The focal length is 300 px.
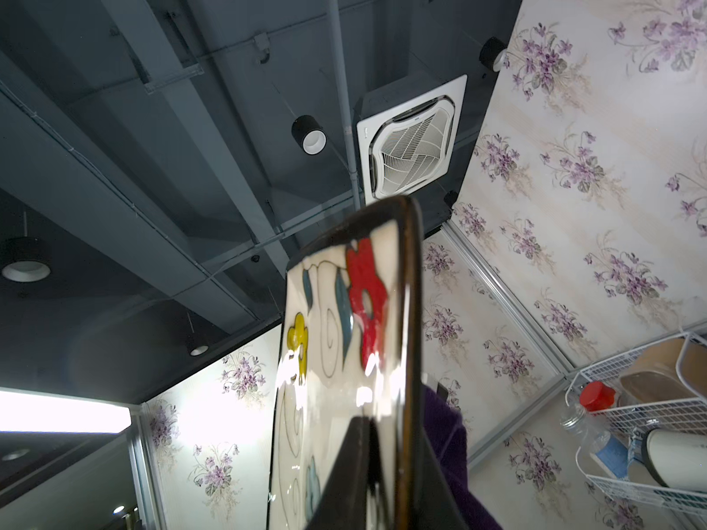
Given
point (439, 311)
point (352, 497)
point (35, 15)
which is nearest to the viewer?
point (352, 497)

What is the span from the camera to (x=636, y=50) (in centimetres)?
38.9

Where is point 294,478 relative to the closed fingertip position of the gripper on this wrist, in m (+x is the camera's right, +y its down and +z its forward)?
(-0.041, 0.058, 0.072)

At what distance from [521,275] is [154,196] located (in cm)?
270.7

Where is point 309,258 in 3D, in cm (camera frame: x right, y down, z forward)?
(-2.2, -0.3, 15.6)

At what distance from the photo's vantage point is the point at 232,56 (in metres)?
2.142

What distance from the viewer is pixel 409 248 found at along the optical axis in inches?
2.97

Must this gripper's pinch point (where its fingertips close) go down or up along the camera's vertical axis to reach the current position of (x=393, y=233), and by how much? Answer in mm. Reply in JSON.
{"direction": "up", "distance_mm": 58}

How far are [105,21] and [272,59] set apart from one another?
0.936 metres

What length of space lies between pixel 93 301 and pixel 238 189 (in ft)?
5.072

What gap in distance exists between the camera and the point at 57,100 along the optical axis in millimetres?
1854

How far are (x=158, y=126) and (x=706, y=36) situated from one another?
2.613 metres

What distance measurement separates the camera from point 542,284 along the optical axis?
0.744 meters

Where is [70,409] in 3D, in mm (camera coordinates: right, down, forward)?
(-560, 269, 651)

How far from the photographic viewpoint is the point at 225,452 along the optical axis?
2.581 ft

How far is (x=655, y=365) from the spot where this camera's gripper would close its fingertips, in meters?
0.567

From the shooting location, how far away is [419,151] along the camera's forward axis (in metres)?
2.473

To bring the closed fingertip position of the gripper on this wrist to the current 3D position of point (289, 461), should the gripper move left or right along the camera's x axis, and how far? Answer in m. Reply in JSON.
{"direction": "left", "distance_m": 0.046}

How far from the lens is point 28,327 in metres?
2.540

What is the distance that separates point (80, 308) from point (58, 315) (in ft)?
0.439

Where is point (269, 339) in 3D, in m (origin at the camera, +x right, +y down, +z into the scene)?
(-0.241, 0.205, 0.901)

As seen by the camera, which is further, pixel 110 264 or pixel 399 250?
pixel 110 264

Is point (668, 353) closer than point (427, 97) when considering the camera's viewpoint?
Yes

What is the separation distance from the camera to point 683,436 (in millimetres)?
404

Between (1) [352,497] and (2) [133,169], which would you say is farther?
(2) [133,169]

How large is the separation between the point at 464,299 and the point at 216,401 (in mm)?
762

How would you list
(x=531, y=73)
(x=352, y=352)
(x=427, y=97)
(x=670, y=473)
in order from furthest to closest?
(x=427, y=97) → (x=531, y=73) → (x=670, y=473) → (x=352, y=352)
